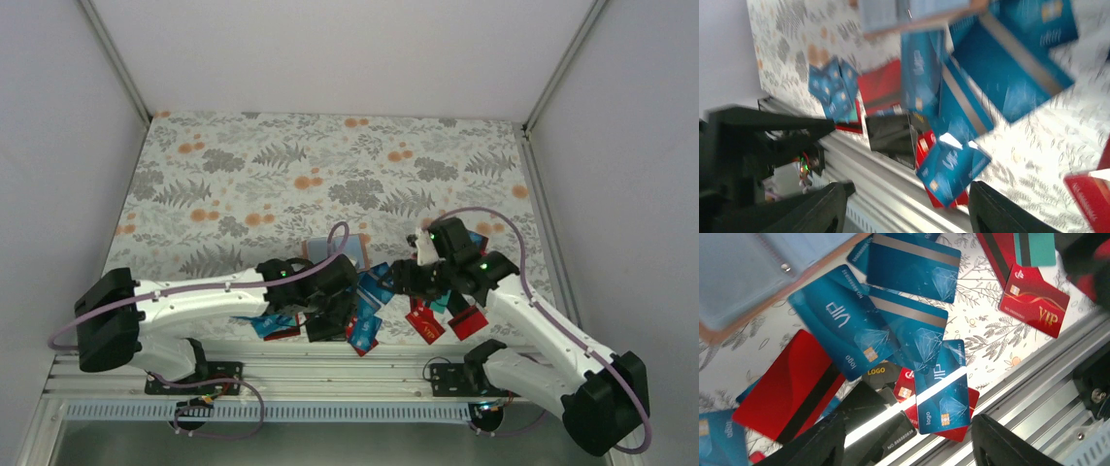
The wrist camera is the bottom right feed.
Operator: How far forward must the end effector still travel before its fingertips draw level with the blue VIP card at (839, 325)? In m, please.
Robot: 0.095 metres
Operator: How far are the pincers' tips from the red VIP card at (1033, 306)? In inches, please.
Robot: 8.2 inches
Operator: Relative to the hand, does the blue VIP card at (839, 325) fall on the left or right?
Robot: left
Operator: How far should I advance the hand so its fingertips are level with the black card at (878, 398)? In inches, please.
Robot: 3.0 inches
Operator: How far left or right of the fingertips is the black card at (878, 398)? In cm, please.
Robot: 2.7 centimetres left
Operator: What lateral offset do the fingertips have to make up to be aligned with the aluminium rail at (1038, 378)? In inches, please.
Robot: 5.7 inches right
